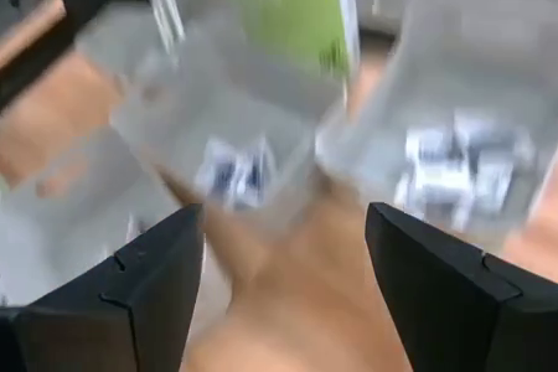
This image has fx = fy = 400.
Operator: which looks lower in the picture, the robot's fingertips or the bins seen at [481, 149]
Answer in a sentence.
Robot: In the picture, the robot's fingertips appear lower than the bins seen at [481, 149].
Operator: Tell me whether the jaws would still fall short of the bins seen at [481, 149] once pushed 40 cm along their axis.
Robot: No
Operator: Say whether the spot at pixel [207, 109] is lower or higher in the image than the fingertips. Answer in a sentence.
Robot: In the image, the spot at pixel [207, 109] appears higher than the fingertips.
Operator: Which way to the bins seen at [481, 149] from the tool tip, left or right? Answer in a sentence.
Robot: Aligning the TCP with the bins seen at [481, 149] requires a shift to the right.
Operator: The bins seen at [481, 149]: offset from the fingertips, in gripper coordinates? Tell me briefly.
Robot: Go 17.2 cm right, 5.7 cm down and 20.3 cm forward.
